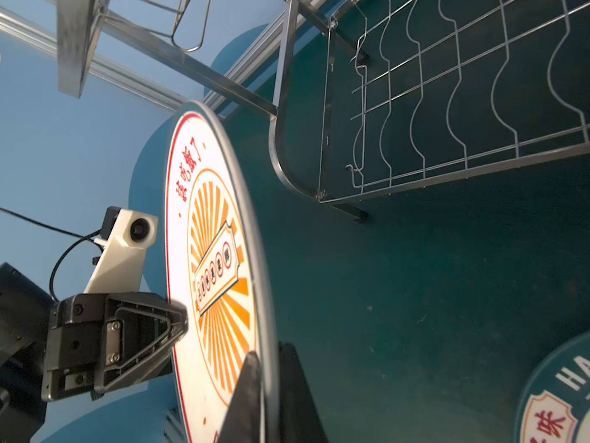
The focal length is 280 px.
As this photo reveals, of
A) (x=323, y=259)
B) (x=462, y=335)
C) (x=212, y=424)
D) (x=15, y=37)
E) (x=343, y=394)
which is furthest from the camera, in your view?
(x=15, y=37)

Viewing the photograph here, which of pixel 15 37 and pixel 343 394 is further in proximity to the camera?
pixel 15 37

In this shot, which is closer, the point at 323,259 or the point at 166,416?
the point at 323,259

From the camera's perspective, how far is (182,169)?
17.7cm

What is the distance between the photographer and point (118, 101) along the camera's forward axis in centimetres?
64.1

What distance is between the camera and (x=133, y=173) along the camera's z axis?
2.151 feet

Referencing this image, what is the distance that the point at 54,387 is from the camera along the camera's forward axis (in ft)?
0.619

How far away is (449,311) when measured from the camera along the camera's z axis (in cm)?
28.7

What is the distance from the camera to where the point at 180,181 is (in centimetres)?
18.6

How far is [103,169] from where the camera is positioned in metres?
0.609

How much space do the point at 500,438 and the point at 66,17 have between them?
14.90 inches

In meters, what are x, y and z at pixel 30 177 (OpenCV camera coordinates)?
(-0.542, -0.084, 0.516)

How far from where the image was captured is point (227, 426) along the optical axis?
0.066 meters

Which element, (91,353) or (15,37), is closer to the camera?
(91,353)

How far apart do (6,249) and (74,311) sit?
48.5 centimetres

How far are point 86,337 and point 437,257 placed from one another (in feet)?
1.049

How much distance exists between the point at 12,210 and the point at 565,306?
79.8cm

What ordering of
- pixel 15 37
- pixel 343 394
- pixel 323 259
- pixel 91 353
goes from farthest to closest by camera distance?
pixel 15 37
pixel 323 259
pixel 343 394
pixel 91 353

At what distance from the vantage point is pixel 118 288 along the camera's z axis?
9.15 inches

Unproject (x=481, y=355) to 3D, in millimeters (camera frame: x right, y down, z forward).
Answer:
(153, 103, 264)

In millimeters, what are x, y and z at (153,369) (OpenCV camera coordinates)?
(-113, 109, 217)

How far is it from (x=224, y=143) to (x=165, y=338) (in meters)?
0.172

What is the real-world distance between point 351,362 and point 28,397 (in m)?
0.322
